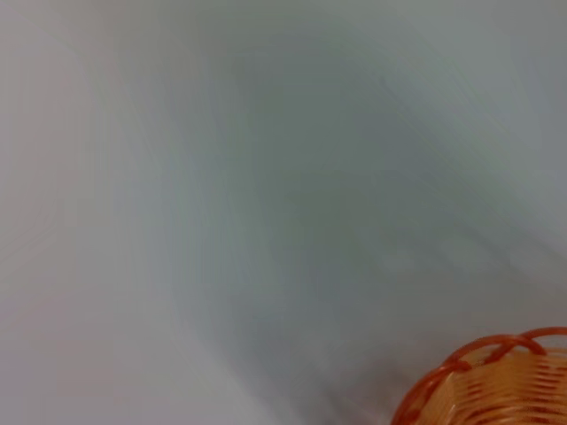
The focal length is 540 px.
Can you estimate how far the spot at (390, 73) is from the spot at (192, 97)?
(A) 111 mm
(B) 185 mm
(A) 111 mm
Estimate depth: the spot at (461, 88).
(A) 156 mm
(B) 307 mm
(B) 307 mm
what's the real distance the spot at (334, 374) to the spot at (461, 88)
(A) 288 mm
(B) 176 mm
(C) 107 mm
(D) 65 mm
(B) 176 mm
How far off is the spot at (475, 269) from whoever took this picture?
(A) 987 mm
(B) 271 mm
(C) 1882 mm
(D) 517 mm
(B) 271 mm
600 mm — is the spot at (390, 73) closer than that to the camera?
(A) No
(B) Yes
(B) Yes
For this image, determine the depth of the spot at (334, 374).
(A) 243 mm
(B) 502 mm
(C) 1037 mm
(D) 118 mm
(A) 243 mm
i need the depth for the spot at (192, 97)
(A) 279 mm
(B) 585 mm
(A) 279 mm
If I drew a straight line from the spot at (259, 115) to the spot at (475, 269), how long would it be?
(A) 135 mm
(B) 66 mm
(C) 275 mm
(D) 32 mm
(A) 135 mm
